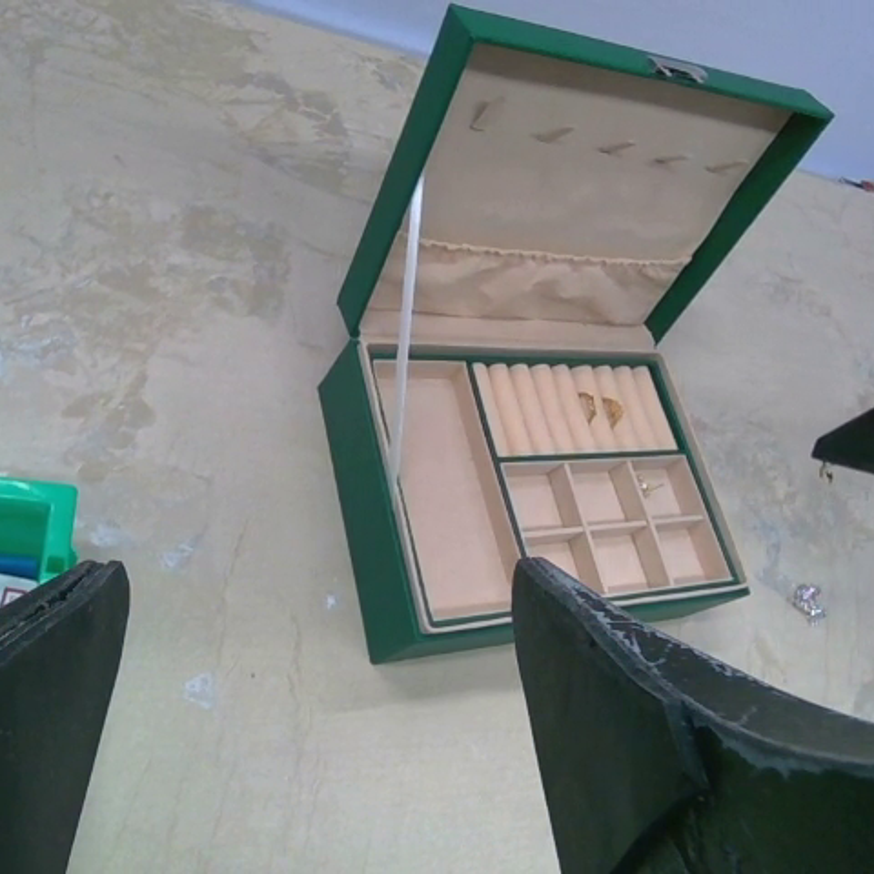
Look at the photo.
> For the box @ (x=594, y=159), what's the left/right correction for the gripper? I need it in cm.
From here, 13.2 centimetres right.
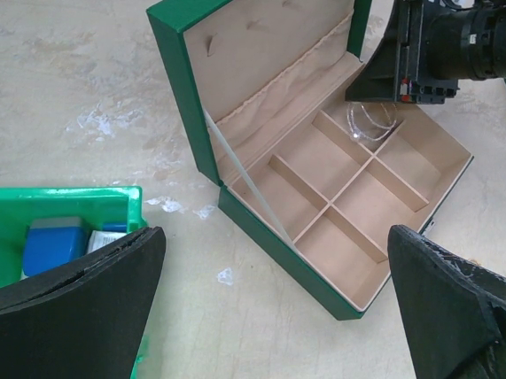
> For the small green plastic bin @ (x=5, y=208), what's the left/right correction for the gripper? I need it in cm.
From here, 22.1 centimetres left.
